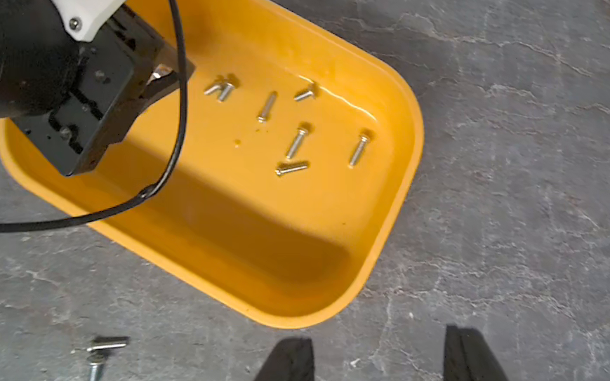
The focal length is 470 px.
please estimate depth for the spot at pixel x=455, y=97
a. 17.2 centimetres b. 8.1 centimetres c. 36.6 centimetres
c
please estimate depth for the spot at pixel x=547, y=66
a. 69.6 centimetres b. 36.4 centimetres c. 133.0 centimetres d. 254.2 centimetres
b
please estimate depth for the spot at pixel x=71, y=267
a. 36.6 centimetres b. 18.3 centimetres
a
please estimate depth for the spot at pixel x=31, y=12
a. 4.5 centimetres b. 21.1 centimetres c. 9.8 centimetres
b
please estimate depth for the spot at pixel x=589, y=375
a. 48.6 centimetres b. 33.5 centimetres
b
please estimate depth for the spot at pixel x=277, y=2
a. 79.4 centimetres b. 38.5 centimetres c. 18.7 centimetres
b
